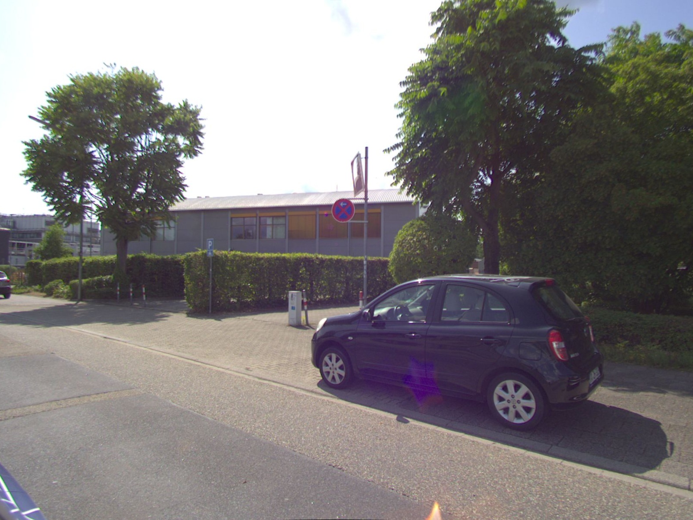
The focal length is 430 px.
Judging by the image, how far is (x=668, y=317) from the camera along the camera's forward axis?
361 inches

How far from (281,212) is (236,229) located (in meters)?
8.14

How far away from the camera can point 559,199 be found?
9.53 metres

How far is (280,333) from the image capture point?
458 inches

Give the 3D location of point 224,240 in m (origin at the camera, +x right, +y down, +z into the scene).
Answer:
(-10.92, -1.67, 38.30)

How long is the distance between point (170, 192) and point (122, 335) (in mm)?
13289

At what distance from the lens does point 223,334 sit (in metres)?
11.7

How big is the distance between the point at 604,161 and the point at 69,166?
2141 centimetres

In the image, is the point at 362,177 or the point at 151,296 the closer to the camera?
the point at 362,177

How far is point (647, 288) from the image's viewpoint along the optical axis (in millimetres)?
9047

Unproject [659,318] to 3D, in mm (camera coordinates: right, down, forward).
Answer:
(5668, 1030, 7937)

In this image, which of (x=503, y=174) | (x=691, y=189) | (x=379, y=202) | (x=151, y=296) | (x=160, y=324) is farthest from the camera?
(x=379, y=202)

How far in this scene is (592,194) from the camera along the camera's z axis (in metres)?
10.0

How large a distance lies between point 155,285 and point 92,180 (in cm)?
714

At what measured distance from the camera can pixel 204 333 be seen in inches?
471

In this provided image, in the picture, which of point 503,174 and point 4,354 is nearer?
point 4,354

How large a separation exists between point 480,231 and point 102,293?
19600mm

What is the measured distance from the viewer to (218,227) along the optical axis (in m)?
38.5

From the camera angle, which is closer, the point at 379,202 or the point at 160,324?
the point at 160,324

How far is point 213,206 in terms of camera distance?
40393mm

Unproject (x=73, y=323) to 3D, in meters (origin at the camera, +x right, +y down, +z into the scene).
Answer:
(-9.93, 2.22, 15.52)

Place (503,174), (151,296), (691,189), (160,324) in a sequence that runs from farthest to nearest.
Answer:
(151,296) → (160,324) → (503,174) → (691,189)

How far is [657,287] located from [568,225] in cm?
209
